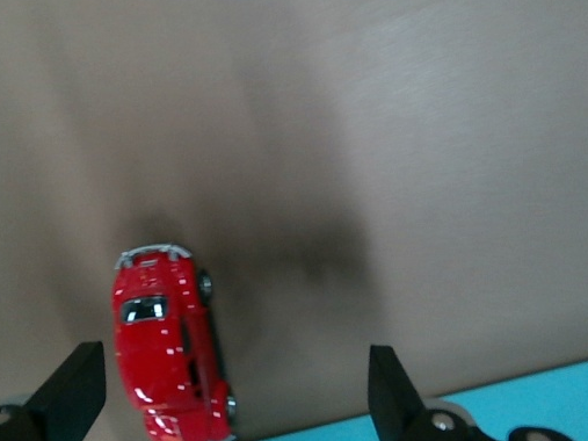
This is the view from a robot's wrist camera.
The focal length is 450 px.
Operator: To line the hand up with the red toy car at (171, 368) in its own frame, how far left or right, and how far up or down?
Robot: left: 3.3 cm; down: 2.2 cm
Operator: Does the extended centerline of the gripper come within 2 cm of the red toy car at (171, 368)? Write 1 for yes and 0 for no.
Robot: 0
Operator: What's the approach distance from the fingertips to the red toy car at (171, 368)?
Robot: roughly 3.2 cm
